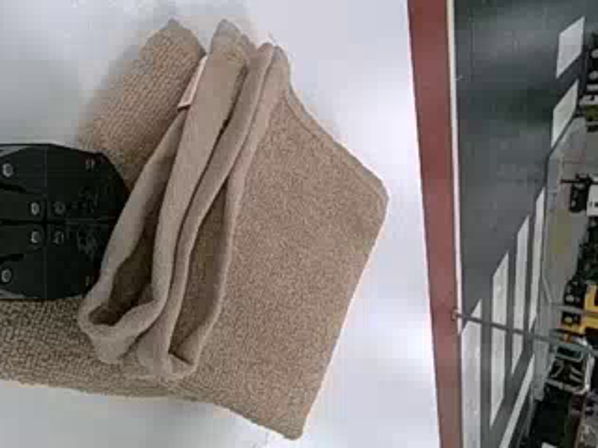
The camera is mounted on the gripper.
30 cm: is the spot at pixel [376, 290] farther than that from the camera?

yes

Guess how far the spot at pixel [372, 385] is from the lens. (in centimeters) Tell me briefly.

The estimated depth of the spot at pixel [372, 385] from the camera is 44.0 cm.

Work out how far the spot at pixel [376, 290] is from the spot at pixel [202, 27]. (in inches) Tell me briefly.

Between the spot at pixel [376, 290] and the spot at pixel [202, 27], the distance is 11.5 in.

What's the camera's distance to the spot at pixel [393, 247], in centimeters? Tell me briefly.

The estimated depth of the spot at pixel [393, 247] from the camera is 43.0 cm.

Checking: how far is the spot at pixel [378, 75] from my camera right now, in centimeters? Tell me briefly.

The camera sees the spot at pixel [378, 75] at a depth of 36.3 cm.

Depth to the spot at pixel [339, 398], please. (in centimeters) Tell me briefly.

The spot at pixel [339, 398] appears at a camera distance of 38.7 cm.

